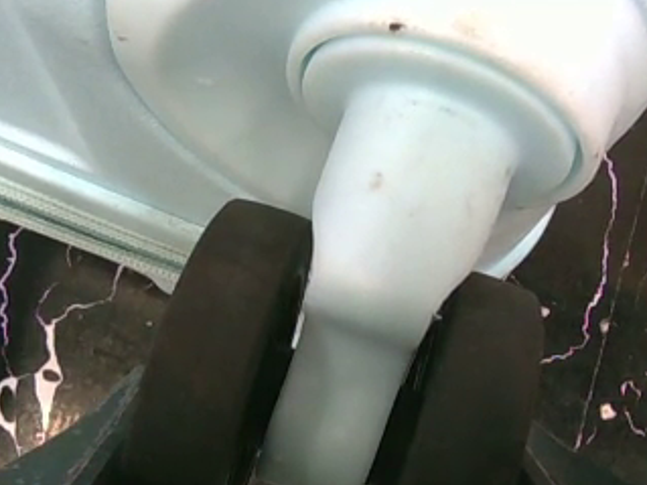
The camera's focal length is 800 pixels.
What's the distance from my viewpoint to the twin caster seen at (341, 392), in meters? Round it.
0.11
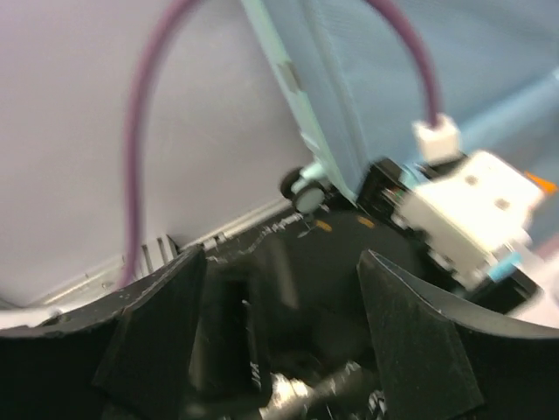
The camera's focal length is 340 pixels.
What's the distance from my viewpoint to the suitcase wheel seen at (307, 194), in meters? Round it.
0.50
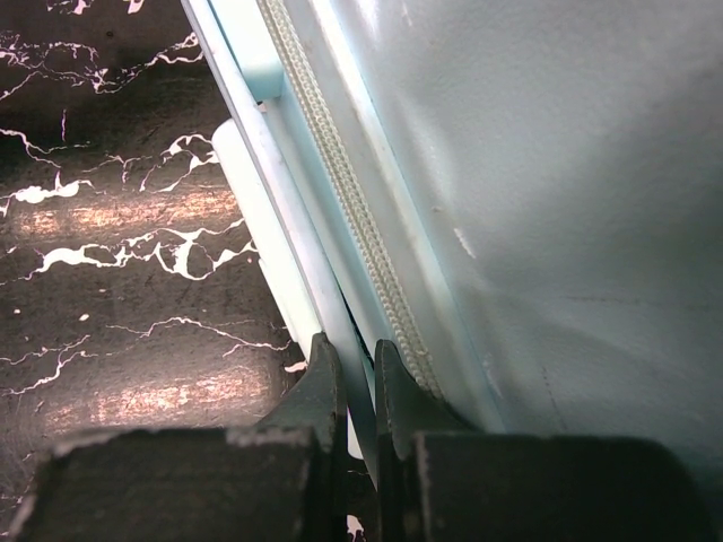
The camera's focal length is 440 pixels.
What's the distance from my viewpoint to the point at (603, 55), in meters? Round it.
0.07
